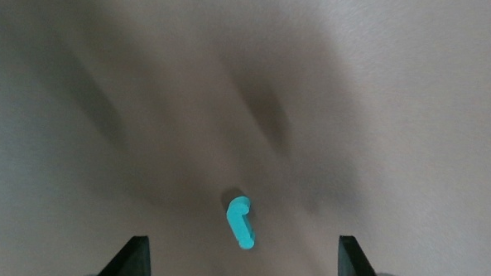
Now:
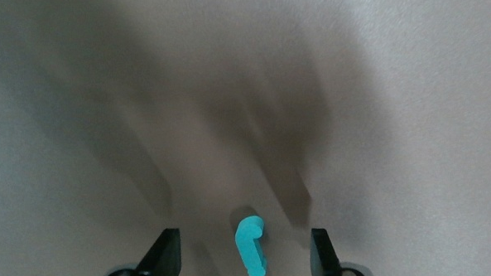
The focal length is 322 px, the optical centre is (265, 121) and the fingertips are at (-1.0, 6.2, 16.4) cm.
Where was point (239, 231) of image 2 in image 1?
[230, 209]
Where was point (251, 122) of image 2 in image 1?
[234, 116]
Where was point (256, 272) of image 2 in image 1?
[246, 243]
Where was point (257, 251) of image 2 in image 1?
[245, 225]
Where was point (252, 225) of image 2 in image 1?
[240, 204]
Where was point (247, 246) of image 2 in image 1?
[237, 221]
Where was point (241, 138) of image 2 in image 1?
[226, 131]
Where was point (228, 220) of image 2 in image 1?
[219, 199]
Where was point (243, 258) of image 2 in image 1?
[234, 231]
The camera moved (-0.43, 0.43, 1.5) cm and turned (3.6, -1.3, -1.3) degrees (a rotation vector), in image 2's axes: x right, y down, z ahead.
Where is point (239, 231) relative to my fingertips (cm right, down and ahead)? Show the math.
Same point in image 1: (230, 209)
Lens distortion: small
Without the rotation = (230, 209) rotated by (-3.6, 1.3, 1.3) degrees = (235, 230)
Shift in x = 235 - 239 = -4 px, too small to triangulate
Estimated depth ≈ 15.8 cm
Right of the camera = (x - centre x) × depth / focal length = (239 - 265) × 15.8 / 322 = -1.3 cm
Down from the camera = (y - centre y) × depth / focal length = (231 - 121) × 15.8 / 322 = 5.4 cm
Offset = (right, down, depth) - fingertips = (-1.3, 5.4, 15.8) - (-1.0, 6.2, 16.4) = (-0.3, -0.8, -0.6) cm
Between the fingers? yes
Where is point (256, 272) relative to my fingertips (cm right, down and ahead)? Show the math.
Same point in image 1: (246, 243)
Lens distortion: small
Without the rotation = (246, 243) rotated by (-3.6, 1.3, 1.3) degrees = (250, 266)
Shift in x = 250 - 256 = -6 px, too small to triangulate
Estimated depth ≈ 16.4 cm
Right of the camera = (x - centre x) × depth / focal length = (256 - 265) × 16.4 / 322 = -0.5 cm
Down from the camera = (y - centre y) × depth / focal length = (272 - 121) × 16.4 / 322 = 7.7 cm
Offset = (right, down, depth) - fingertips = (-0.5, 7.7, 16.4) - (-1.0, 6.2, 16.4) = (0.5, 1.5, 0.0) cm
Between the fingers? maybe
